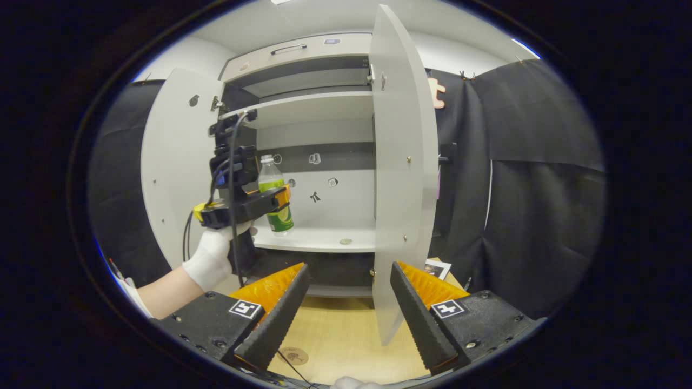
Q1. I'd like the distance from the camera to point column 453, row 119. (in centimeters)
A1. Its depth is about 78.3 centimeters.

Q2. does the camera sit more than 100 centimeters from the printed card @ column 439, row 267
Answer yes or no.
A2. No

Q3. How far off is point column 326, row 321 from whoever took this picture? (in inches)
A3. Close to 20.1 inches.

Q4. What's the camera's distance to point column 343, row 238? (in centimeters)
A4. It's 50.9 centimeters away.

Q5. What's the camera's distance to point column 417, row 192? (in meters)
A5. Around 0.163 meters.

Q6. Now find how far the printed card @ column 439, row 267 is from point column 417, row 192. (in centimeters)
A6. Roughly 67.3 centimeters.

